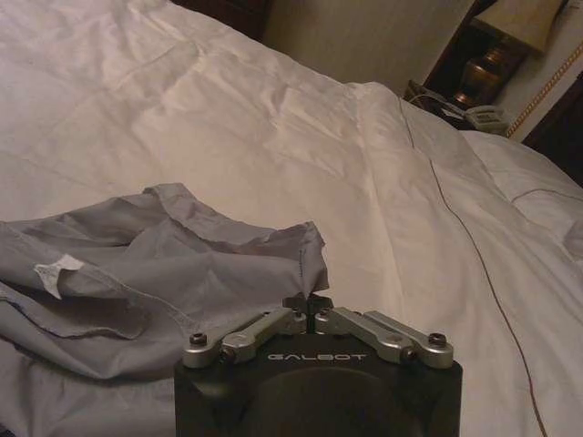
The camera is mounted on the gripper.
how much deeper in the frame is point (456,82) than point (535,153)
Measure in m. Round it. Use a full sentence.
From the camera, point (456,82) is more distant than point (535,153) by 1.48 meters.
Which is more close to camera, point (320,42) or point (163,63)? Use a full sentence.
Checking point (320,42) against point (163,63), the one with less depth is point (163,63).
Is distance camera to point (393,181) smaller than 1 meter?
Yes.
